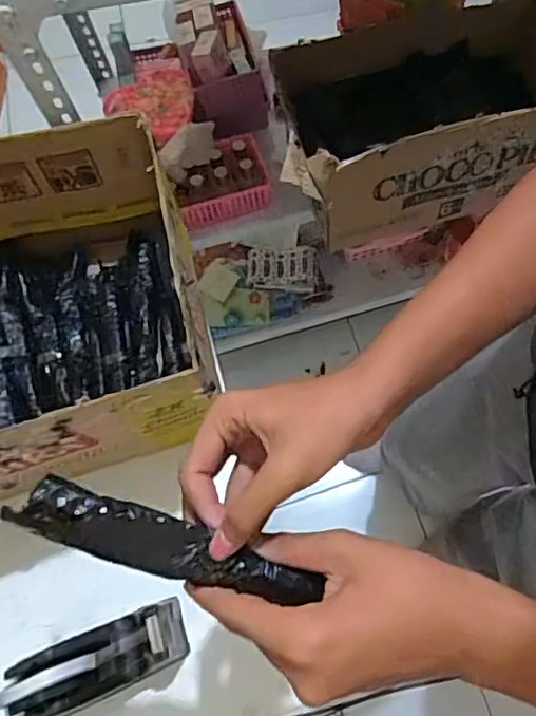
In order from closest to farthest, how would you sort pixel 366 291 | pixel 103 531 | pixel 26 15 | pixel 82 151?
pixel 103 531 < pixel 26 15 < pixel 82 151 < pixel 366 291

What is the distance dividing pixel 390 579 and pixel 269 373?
1177mm

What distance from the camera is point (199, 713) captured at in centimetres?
67.6

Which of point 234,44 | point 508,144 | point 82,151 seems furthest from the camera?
point 234,44

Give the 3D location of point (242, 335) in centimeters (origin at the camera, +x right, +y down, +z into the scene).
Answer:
(-5.2, -6.2, 139.8)

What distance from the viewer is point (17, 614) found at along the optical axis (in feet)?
2.368

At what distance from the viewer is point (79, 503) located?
37.0 cm

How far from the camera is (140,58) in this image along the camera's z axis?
3.314 ft

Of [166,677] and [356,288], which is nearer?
[166,677]

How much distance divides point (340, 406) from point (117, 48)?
862 mm

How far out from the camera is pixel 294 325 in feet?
4.632

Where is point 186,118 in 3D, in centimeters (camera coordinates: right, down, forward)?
(-13.0, -39.0, 93.5)

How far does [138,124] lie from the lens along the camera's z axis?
639 millimetres

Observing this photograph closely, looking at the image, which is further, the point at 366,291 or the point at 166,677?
the point at 366,291

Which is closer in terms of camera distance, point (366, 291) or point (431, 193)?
point (431, 193)

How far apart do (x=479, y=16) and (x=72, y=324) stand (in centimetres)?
78.3

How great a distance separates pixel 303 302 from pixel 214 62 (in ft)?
2.042

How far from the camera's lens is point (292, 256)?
1370 millimetres

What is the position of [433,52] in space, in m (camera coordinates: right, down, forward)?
(0.275, -0.513, 0.894)

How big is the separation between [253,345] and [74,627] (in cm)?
83.9

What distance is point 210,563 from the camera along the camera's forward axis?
38.3 centimetres

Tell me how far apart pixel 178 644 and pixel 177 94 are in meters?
0.767

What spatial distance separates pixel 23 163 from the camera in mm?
673
